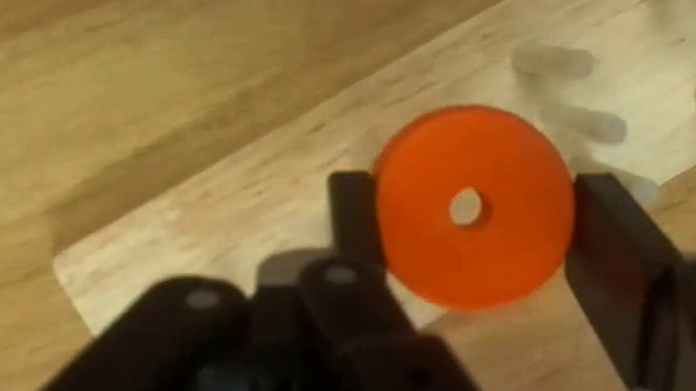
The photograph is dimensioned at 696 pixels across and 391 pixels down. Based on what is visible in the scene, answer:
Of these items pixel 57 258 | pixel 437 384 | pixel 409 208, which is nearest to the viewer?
pixel 437 384

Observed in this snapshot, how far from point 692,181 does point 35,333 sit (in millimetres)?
154

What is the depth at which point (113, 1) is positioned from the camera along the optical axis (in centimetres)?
18.8

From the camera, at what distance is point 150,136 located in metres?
0.20

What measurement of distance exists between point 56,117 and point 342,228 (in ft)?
0.26

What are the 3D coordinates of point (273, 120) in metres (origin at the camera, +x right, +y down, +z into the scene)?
(-0.016, -0.017, 0.200)

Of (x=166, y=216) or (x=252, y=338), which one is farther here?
(x=166, y=216)

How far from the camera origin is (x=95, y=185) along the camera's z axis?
19.5 cm

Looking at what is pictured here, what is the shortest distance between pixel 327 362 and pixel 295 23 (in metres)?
0.10

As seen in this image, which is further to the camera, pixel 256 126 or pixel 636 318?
pixel 256 126

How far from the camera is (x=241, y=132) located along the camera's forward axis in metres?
0.20

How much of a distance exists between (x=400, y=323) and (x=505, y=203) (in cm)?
5.7

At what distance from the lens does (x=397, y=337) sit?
0.352ft

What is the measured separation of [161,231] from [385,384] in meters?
0.10

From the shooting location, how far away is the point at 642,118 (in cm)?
20.6

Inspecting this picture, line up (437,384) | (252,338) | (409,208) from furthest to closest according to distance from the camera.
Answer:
(409,208) > (252,338) > (437,384)

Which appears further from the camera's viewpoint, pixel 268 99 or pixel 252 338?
pixel 268 99

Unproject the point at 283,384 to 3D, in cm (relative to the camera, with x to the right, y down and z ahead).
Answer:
(-0.8, 2.4, 12.0)

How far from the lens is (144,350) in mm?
109

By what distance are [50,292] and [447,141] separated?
3.65 inches

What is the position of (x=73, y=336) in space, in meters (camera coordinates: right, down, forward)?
(-0.060, 0.030, 0.201)

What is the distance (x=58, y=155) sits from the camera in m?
0.19

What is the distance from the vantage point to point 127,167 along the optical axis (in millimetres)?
196
